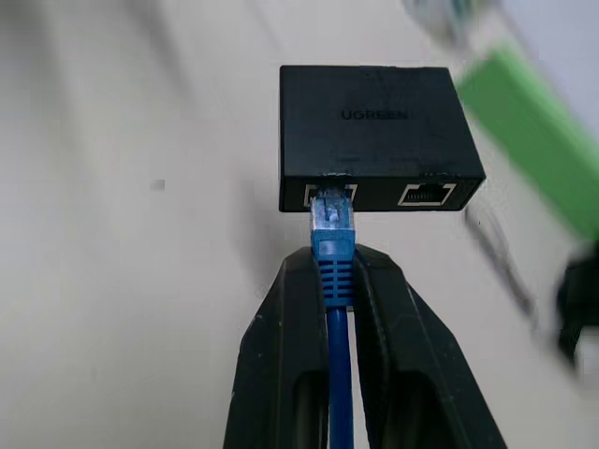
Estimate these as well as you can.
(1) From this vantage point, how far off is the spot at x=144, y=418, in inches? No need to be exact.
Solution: 5 in
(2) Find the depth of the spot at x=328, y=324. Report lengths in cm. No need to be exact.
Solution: 9 cm
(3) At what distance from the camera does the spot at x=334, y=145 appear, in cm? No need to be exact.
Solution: 10 cm
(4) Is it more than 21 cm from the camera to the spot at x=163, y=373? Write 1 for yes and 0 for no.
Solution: 0
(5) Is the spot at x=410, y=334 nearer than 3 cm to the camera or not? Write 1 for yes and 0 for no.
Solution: 0
